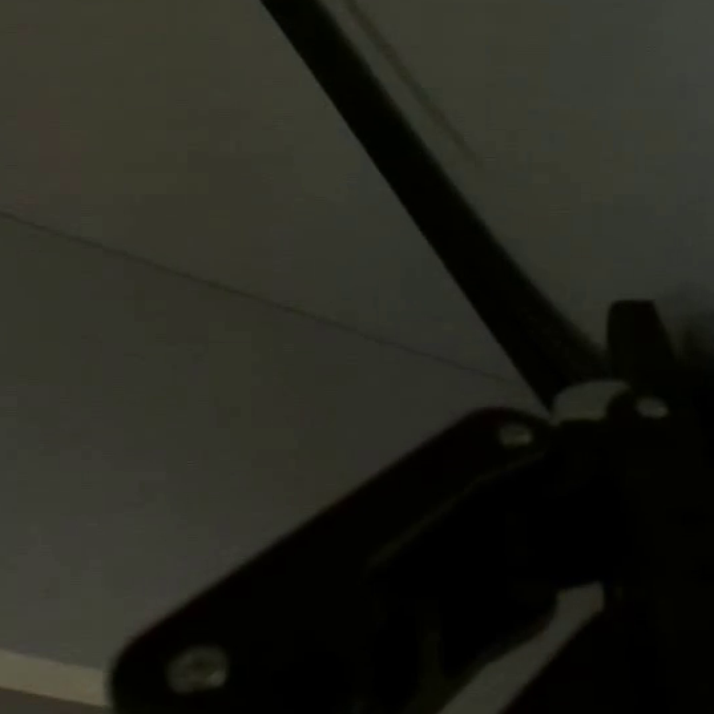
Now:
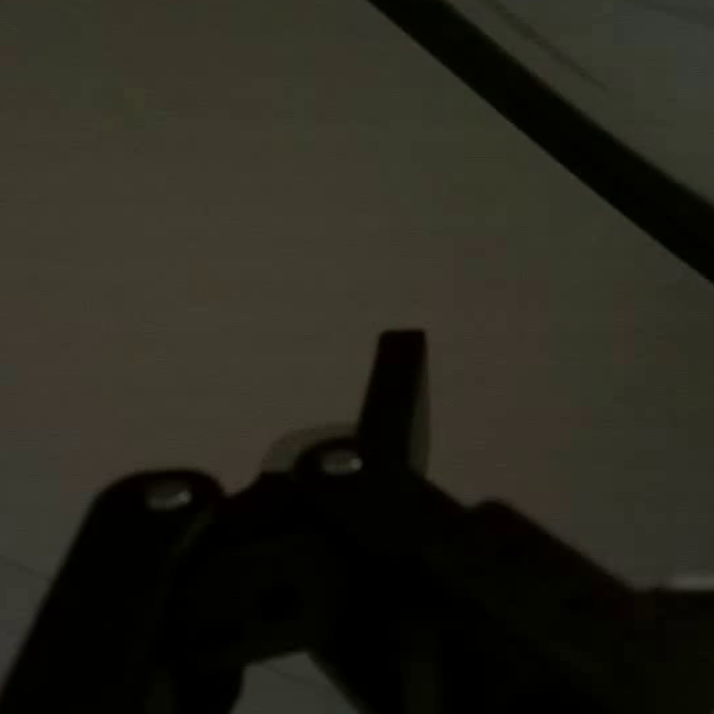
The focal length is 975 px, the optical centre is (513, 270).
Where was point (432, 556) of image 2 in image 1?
on the gripper
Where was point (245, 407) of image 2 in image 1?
[129, 24]
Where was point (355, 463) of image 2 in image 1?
on the gripper
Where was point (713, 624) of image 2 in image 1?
on the gripper
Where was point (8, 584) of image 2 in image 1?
out of view
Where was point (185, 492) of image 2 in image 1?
on the gripper
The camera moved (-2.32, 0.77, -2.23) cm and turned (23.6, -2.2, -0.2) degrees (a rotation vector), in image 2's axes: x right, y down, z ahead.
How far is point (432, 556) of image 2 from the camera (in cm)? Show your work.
In image 1: it moves with the camera, so can't triangulate
Depth by eye ≈ 9.1 cm
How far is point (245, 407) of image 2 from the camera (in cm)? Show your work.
In image 1: (129, 24)
Lens distortion: small
Without the rotation = (129, 24) rotated by (-23.6, 2.2, 0.2) degrees = (178, 431)
Parallax in x = 178 − 245 = -67 px
Pixels from centre = 178 − 513 = -335 px
Depth = (focal length × move right − pixels from centre × move ahead) ÷ parallax = (975 × (-2.32) − (-335) × (-2.23)) ÷ (-67) = (-2262 − 747.05) ÷ (-67) = -3009.05 ÷ (-67) = 44.9 cm
